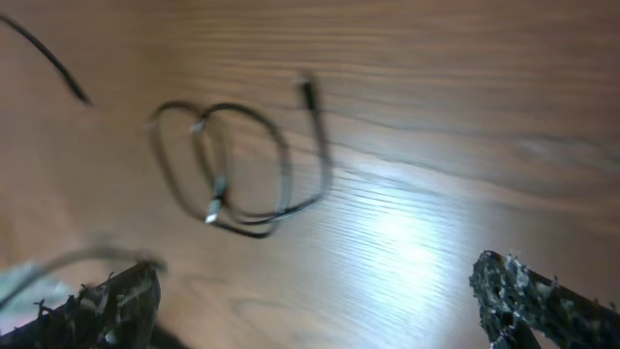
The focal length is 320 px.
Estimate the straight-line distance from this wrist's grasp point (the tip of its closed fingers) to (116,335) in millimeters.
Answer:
52

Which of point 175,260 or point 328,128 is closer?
point 328,128

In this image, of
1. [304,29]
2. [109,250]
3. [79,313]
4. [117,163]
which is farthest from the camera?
[109,250]

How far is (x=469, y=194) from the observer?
21.9 cm

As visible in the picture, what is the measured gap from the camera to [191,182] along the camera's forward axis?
37.1 cm

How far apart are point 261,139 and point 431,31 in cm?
16.6

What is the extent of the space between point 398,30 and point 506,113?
0.085 meters

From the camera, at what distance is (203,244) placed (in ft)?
1.326

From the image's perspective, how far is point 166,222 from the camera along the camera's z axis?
0.432 metres

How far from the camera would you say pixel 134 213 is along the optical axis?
18.45 inches

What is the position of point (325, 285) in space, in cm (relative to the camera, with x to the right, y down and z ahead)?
(1.9, 11.5, 32.1)

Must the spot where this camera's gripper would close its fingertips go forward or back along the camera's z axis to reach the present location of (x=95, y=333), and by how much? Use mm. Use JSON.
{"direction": "back", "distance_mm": 26}

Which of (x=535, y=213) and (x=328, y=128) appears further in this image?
(x=328, y=128)

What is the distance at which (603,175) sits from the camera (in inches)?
7.01

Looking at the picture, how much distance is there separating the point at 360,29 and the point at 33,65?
509 millimetres

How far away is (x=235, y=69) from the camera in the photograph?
0.280 meters

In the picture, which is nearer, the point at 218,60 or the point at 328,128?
the point at 328,128

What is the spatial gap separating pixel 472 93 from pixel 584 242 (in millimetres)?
116

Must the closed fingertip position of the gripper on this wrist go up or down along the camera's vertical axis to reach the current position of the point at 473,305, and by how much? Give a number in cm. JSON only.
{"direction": "down", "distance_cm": 7.0}

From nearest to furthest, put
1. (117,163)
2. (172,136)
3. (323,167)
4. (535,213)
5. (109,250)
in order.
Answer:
(535,213)
(323,167)
(172,136)
(117,163)
(109,250)

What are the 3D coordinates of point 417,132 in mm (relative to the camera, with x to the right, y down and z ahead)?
(78, -29, 221)

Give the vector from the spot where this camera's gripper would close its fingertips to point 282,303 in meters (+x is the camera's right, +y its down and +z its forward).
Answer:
(-0.029, 0.118, 0.272)

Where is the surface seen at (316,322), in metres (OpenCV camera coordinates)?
(0.010, 0.166, 0.349)

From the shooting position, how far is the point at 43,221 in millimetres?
691

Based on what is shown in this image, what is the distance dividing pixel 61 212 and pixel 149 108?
42.5 cm

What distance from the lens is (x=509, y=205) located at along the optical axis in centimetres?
20.8

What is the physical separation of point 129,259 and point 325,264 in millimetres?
400
